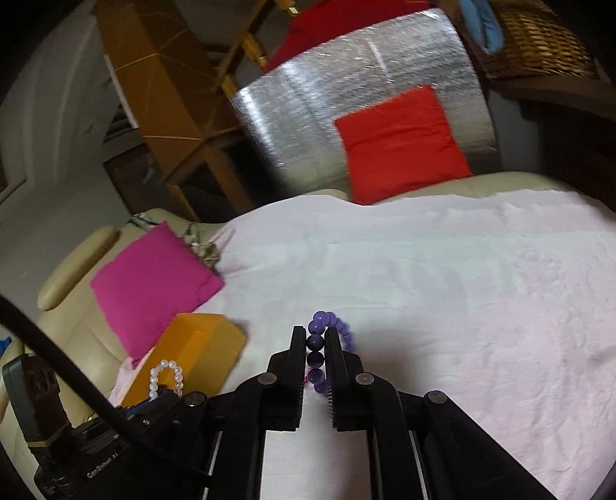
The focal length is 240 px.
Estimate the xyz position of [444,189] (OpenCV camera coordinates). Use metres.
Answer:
(0.349, -0.217, 0.526)

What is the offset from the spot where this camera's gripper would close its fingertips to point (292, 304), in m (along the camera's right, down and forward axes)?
(-0.034, 0.021, 0.279)

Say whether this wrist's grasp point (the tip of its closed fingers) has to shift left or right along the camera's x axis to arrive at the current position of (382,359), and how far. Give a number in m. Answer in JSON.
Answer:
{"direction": "right", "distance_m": 0.076}

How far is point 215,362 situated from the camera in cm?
31.7

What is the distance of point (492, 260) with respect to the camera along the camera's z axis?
256 millimetres

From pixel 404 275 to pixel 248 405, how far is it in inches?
12.07

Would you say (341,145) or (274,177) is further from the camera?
(274,177)

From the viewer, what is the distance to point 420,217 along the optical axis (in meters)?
0.432

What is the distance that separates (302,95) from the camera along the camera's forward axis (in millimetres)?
771

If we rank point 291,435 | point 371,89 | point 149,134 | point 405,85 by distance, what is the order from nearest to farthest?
1. point 291,435
2. point 405,85
3. point 371,89
4. point 149,134

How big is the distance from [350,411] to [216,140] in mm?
1084

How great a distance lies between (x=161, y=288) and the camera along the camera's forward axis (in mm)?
583

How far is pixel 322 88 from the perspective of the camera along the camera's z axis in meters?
0.725

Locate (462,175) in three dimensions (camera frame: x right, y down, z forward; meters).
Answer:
(0.456, -0.289, 0.569)

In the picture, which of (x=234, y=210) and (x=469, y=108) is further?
(x=234, y=210)

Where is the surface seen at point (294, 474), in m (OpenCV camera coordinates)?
(-0.017, 0.203, 0.172)

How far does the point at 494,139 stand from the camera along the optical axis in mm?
591

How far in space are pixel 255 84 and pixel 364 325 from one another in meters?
1.049

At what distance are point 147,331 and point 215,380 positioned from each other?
1.255 ft

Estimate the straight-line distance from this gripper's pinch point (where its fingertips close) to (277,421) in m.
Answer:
0.064

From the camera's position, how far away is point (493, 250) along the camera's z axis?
0.874 ft

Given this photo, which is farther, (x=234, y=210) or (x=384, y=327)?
(x=234, y=210)

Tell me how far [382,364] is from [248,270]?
518 mm

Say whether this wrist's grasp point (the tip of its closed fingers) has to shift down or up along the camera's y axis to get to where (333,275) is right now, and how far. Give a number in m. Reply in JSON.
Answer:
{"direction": "up", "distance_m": 0.028}

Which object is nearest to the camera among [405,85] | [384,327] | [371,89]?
[384,327]

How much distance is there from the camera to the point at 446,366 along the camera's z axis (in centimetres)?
19.2

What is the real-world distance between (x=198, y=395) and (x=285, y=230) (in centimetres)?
58.4
